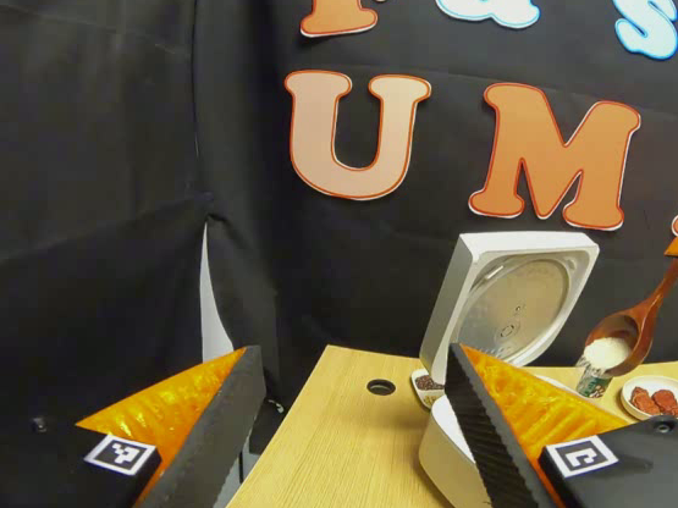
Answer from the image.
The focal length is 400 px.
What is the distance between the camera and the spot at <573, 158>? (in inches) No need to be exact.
27 inches
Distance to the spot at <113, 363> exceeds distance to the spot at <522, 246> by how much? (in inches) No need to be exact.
11 inches
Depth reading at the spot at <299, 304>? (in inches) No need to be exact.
40 inches
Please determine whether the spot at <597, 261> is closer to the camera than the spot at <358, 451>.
no
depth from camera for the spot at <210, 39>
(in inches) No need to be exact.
31 inches
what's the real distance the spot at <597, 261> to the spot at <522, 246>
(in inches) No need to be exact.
20 inches
